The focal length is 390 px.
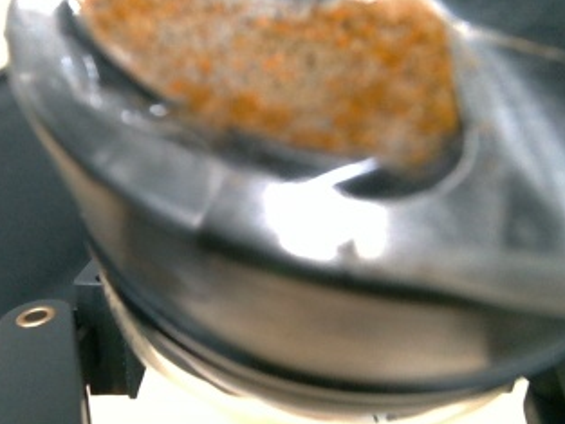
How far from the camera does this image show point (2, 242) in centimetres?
19.9

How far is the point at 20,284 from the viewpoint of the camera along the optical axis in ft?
0.61

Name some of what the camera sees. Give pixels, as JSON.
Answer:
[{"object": "jar", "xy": [296, 213]}]

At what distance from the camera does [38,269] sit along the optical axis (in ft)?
0.63

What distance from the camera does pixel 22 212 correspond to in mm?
210

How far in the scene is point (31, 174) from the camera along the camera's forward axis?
225mm

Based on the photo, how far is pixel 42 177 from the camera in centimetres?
22.5

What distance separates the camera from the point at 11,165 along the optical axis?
227mm

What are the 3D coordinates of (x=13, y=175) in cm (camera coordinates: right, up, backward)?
(-16.3, 2.2, -22.3)

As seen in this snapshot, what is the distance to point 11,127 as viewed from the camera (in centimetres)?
24.3

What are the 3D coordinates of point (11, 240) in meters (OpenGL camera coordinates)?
(-0.148, -0.016, -0.200)
